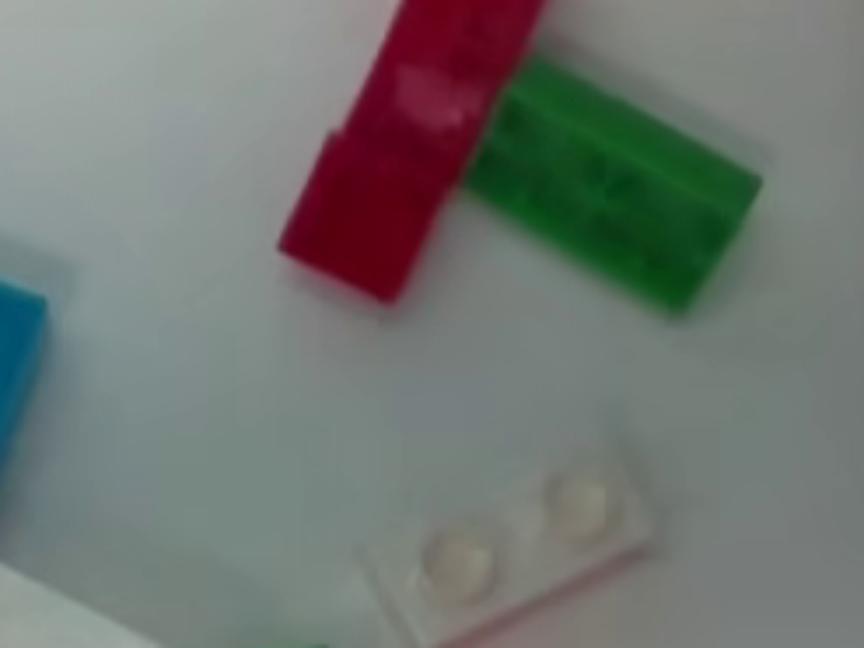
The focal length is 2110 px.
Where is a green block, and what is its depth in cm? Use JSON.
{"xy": [575, 162], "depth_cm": 25.4}
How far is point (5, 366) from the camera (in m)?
0.253
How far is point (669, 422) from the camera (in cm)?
26.0
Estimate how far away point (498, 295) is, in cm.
26.1
